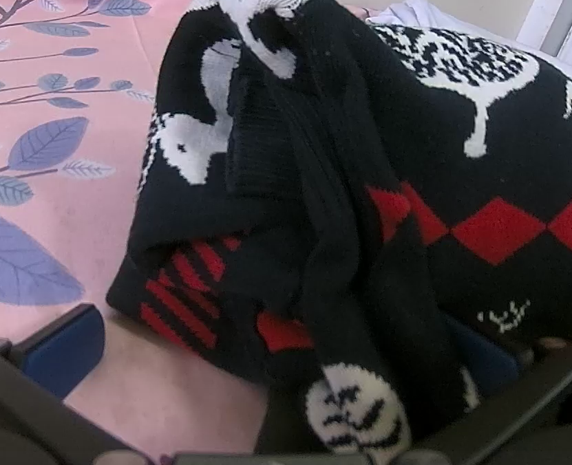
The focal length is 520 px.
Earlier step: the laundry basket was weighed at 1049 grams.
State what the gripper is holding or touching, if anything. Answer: a black patterned knit garment
Estimate depth: the black knitted sweater at (397, 160). [metres] Just the number. Answer: 0.128
How much is the distance from the black knitted sweater at (397, 160) to the spot at pixel (76, 245), in metres? Just the number. Answer: 0.109
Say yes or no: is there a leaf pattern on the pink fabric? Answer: Yes, the pink fabric has a leaf pattern.
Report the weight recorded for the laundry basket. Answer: 1049 grams
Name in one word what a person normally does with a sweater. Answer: wearing
